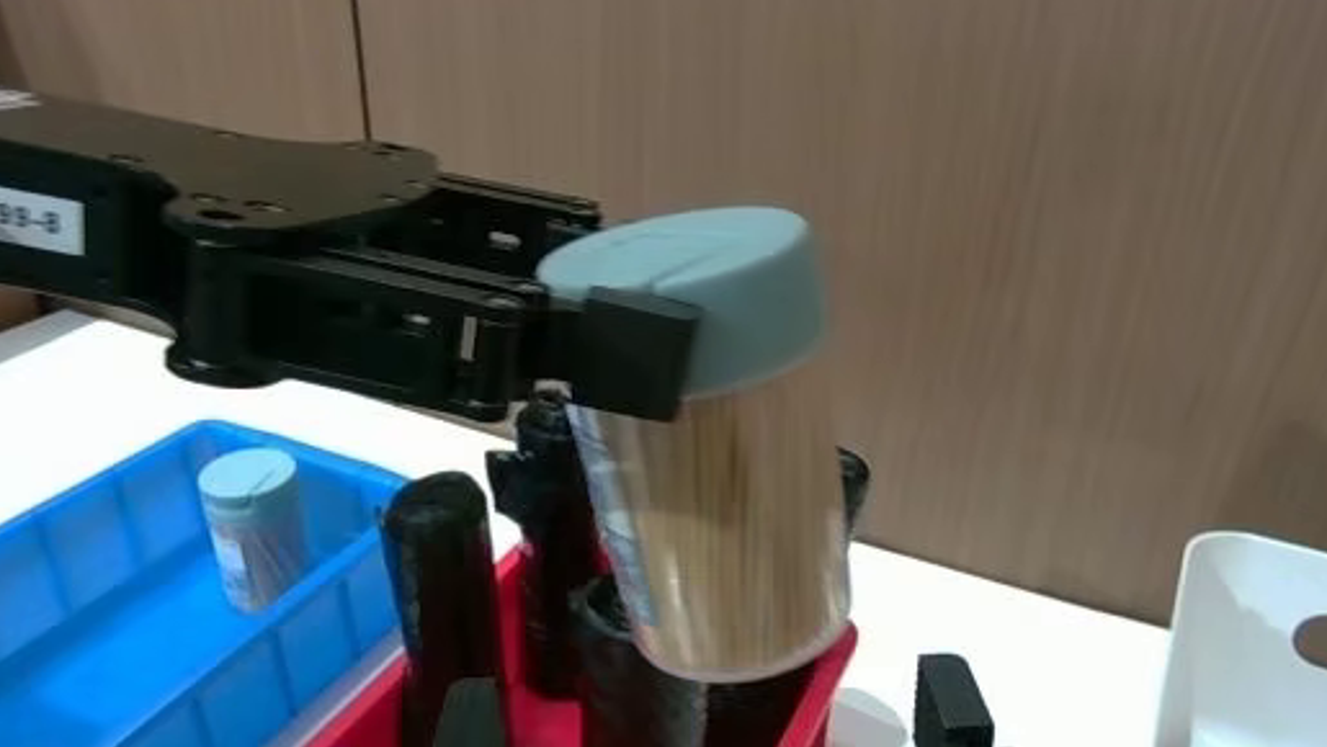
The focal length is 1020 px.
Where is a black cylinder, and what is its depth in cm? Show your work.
Pixel: (436, 526)
Edge pixels: (403, 629), (498, 621)
Size in pixels = √((498 - 403)² + (629 - 621)²) = 95 px
Physical size ≈ 3.7 cm
Depth = focal length · physical size / size in pixels = 1020 · 3.7 / 95 = 39.7 cm
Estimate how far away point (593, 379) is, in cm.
16.2
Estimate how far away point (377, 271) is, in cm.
15.0
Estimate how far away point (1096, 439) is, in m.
0.565
